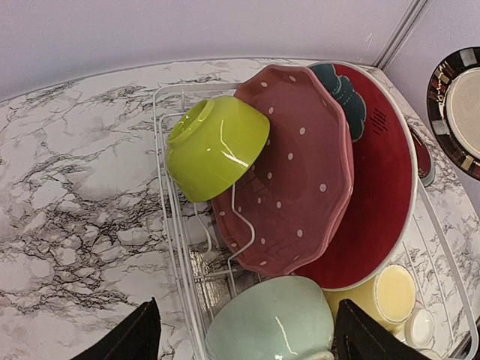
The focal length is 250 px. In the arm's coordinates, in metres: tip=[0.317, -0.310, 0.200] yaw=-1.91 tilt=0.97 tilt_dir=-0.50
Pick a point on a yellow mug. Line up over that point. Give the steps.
Yellow mug: pixel (385, 296)
Where the gripper would land: (219, 316)
Error right in the picture: about 0.134 m
Error up in the picture: about 0.005 m
Picture right, in the arm's axes = (cos(yaw), sin(yaw)) = (cos(-1.91), sin(-1.91)) = (-0.333, -0.943)
Picture up, in the arm's axes = (-sin(yaw), cos(yaw)) = (0.943, -0.333)
Move = error right * picture right + error up * picture up = 0.134 * (-0.333, -0.943) + 0.005 * (0.943, -0.333) = (-0.040, -0.128) m
New position = tip + move = (0.317, -0.310) + (-0.040, -0.128) = (0.277, -0.438) m
Distance to move = sqrt((-0.040)^2 + (-0.128)^2) = 0.134 m
Lined up before moving (within 0.02 m)? 0.134 >= 0.02, so no
